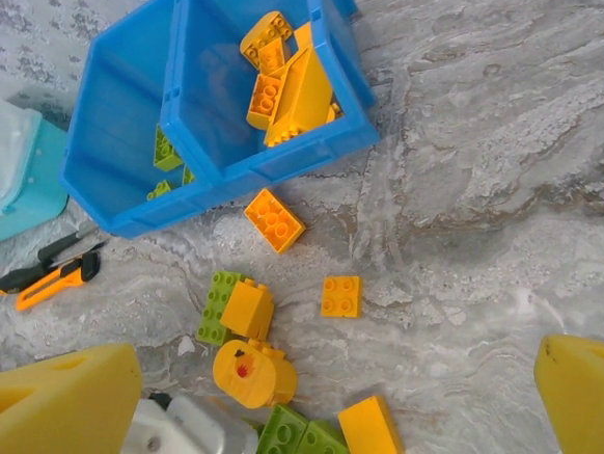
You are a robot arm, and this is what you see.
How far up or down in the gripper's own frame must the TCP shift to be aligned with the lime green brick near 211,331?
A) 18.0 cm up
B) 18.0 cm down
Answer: B)
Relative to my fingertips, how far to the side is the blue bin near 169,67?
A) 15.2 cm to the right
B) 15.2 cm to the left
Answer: B)
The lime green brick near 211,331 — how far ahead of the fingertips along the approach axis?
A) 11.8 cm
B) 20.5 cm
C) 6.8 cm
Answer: B)
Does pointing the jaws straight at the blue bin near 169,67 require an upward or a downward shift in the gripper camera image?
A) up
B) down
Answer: A)
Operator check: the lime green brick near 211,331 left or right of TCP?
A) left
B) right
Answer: A)
